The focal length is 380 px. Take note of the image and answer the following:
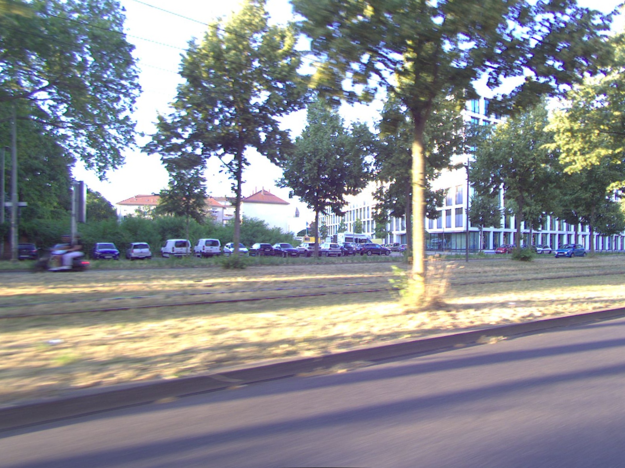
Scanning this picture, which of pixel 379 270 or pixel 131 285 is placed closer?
pixel 131 285

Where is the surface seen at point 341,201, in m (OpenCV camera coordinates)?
(2.44, -2.64, 32.15)

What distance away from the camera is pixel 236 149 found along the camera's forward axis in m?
16.8

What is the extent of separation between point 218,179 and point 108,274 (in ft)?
19.2

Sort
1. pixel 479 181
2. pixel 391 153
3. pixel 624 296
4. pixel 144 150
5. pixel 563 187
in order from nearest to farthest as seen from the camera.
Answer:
pixel 624 296 < pixel 144 150 < pixel 391 153 < pixel 479 181 < pixel 563 187

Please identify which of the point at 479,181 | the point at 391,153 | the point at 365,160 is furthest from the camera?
the point at 479,181

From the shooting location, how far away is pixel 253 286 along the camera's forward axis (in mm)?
10395

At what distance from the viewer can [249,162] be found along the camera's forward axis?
54.2ft

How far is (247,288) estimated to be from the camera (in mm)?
10147

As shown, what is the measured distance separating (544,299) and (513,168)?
1940 cm

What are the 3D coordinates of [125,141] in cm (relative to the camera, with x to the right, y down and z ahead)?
(-1423, -679, 2985)

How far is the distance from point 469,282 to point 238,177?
33.6 feet

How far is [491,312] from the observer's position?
6.43m

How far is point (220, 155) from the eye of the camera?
18.7m

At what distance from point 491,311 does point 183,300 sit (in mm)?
6020

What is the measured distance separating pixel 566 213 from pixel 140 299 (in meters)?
57.0

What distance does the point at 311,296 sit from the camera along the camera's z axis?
8.84 m

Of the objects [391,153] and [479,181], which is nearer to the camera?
[391,153]

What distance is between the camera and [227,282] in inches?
454

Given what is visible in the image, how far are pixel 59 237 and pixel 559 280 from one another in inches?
1564

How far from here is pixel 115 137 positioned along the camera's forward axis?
28407 mm

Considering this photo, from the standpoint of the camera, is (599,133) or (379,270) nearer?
(599,133)

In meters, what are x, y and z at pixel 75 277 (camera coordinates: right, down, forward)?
(-7.68, 1.34, 12.78)
